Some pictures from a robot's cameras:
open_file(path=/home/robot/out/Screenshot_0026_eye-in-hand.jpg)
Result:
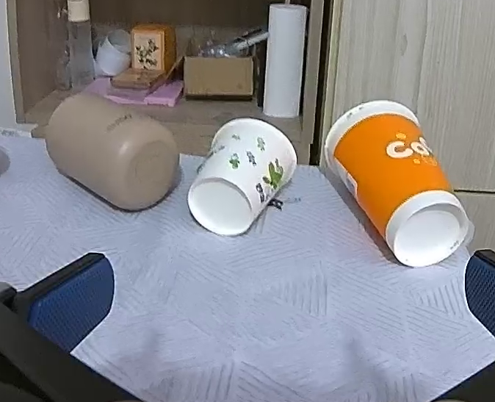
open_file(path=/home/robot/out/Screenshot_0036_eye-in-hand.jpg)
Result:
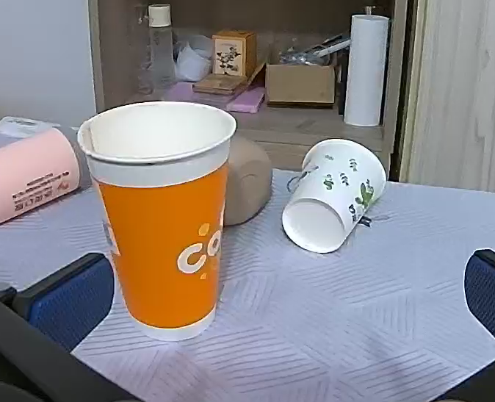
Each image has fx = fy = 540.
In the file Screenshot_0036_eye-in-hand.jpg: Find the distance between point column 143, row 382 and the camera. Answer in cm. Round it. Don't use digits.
Thirty-one centimetres.
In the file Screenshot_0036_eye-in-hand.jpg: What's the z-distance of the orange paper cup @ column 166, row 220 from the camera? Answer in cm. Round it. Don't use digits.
Twenty-nine centimetres.
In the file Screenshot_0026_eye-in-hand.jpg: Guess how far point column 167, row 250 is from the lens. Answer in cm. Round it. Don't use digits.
Thirty-nine centimetres.
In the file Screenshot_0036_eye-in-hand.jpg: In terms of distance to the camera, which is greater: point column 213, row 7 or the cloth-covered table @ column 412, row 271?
Point column 213, row 7.
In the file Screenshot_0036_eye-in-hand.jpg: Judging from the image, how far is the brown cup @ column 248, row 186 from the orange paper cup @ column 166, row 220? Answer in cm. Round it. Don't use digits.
Sixteen centimetres.
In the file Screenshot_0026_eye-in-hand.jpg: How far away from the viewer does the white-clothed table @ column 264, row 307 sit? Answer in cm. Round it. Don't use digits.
Thirty-five centimetres.
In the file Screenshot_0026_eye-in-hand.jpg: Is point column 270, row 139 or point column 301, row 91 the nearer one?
Point column 270, row 139.
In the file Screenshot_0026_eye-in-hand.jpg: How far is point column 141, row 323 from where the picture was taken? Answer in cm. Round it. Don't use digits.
Thirty-two centimetres.
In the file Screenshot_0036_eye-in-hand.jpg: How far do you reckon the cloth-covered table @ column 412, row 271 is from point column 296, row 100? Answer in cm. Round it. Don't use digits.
Fifty-six centimetres.
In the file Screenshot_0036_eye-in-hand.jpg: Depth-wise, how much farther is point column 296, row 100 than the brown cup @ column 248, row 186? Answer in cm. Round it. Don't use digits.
Forty-seven centimetres.
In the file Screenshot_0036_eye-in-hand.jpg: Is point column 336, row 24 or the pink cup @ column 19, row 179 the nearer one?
The pink cup @ column 19, row 179.
